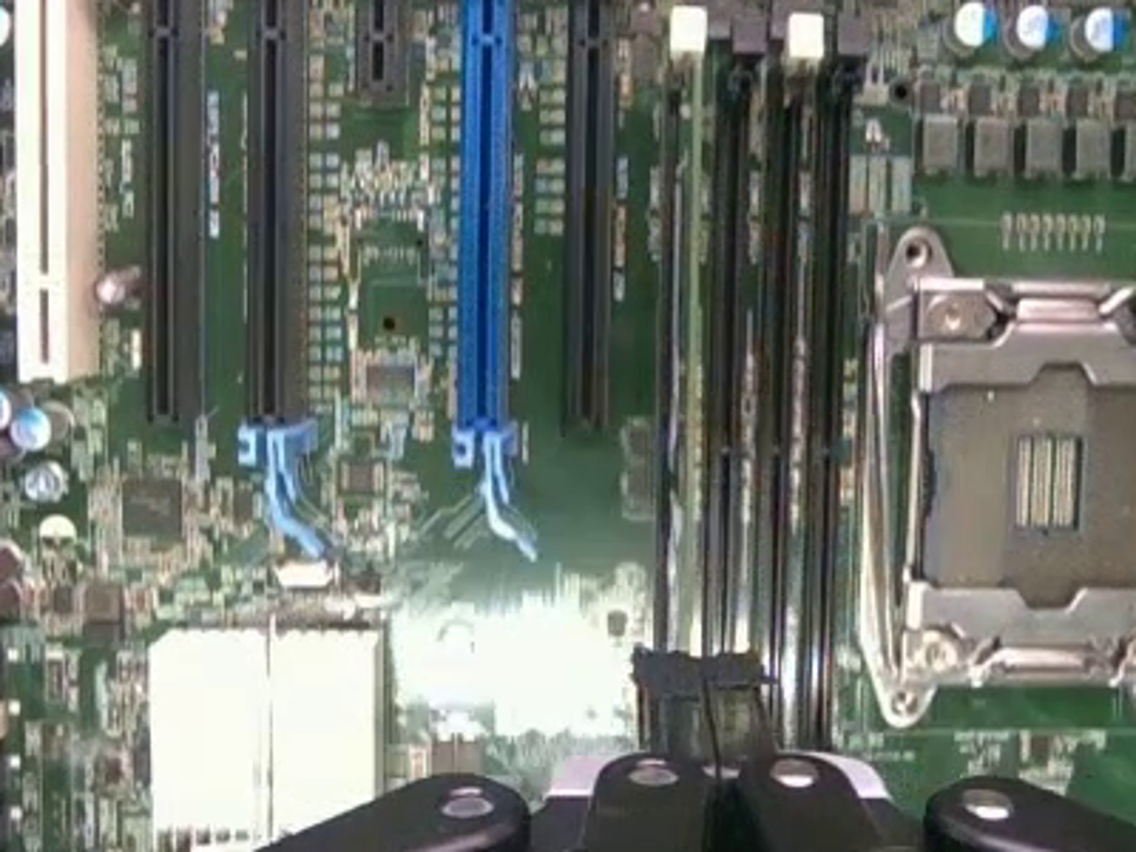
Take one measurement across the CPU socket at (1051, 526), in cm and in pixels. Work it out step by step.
True size ≈ 8.4 cm
Edge pixels: (1049, 281), (1053, 681)
Apparent size = √((1053 - 1049)² + (681 - 281)²) = 400 px
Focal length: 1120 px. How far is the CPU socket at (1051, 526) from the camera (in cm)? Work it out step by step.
Depth = focal length × true size / apparent size = 1120 × 8.4 / 400 = 23.5 cm
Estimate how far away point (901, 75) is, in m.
0.229
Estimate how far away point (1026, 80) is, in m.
0.230
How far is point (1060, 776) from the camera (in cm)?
23.9
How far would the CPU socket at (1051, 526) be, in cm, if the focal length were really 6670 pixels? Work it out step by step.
Depth = focal length × true size / apparent size = 6670 × 8.4 / 400 = 140.1 cm
